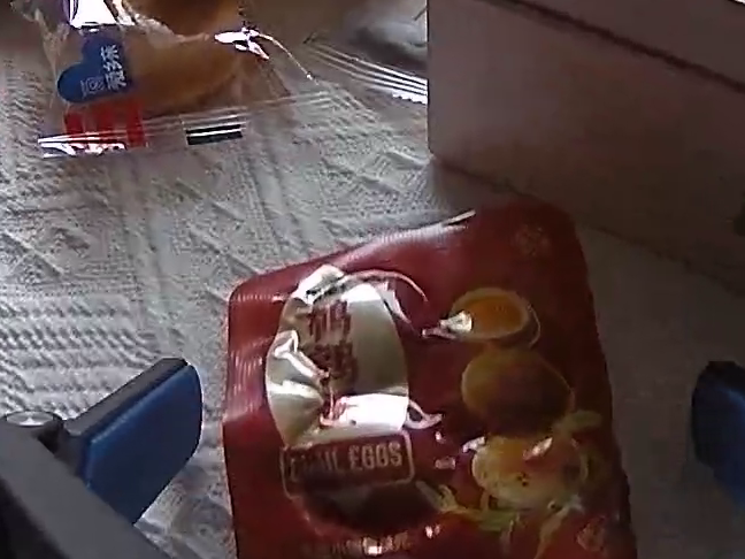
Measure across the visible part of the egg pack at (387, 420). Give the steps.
Real size ≈ 6.0 cm
Endpoints: (224, 438), (613, 397)
Size in the image = sqrt((613 - 224)^2 + (438 - 397)^2) = 391 px
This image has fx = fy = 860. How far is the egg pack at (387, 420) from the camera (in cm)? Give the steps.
Distance from the camera = focal length * real size / size in the image = 860 * 6.0 / 391 = 13.2 cm
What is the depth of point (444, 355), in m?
0.13
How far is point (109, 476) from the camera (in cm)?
10.1
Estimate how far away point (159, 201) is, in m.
0.20
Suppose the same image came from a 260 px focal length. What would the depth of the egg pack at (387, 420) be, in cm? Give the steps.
Distance from the camera = focal length * real size / size in the image = 260 * 6.0 / 391 = 4.0 cm
